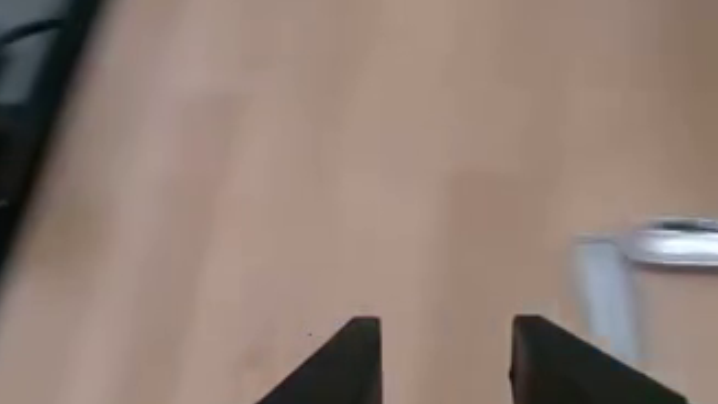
Input: Who is nearer to the camera, the surface at (708, 334) or the surface at (286, 275)?
Output: The surface at (708, 334).
Input: Who is nearer to the camera, the surface at (165, 97) or the surface at (400, 271)?
Output: The surface at (400, 271).
Input: What is the direct line distance between the surface at (692, 18) and the surface at (708, 334)? Measure in cm. Roughly is fine.
Output: 14cm.
Input: What's the depth of the surface at (692, 18) in this frame? Measure in cm. Roughly is fine.
Output: 29cm.
Input: Say how far the surface at (400, 271) is from the surface at (34, 209). Measure in cm. Roughly is fine.
Output: 17cm.
